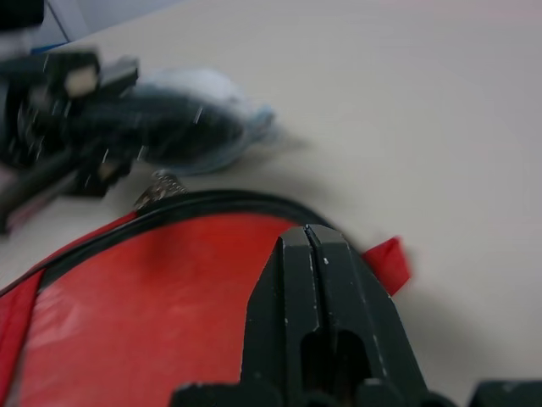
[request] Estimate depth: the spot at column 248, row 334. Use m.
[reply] I'd say 0.061 metres.
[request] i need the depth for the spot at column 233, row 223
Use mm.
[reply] 193 millimetres.
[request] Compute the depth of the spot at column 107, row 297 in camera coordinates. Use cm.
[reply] Roughly 17.0 centimetres.
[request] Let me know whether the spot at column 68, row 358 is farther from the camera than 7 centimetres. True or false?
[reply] true
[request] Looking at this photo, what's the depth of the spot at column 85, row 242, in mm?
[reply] 192 millimetres, roughly.
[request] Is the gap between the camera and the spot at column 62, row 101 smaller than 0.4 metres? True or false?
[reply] true
